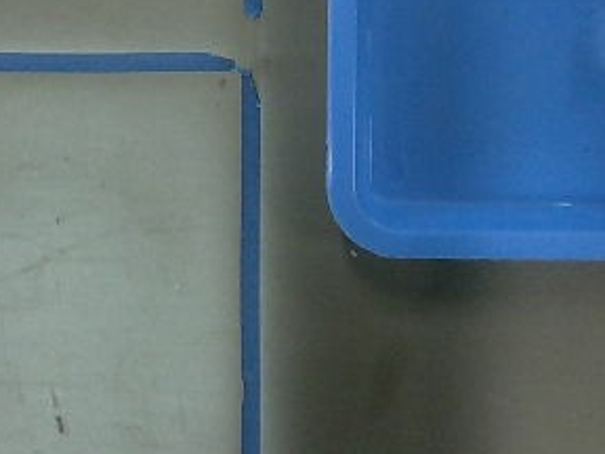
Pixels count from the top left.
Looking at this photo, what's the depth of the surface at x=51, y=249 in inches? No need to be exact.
Approx. 20 inches
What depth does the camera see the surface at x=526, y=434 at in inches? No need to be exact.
Approx. 21 inches
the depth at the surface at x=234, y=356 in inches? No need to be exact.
Approx. 21 inches
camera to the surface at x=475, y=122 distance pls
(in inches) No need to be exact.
Approx. 20 inches
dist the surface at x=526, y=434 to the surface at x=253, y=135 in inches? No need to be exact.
Approx. 8 inches
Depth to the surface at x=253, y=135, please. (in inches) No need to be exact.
Approx. 20 inches
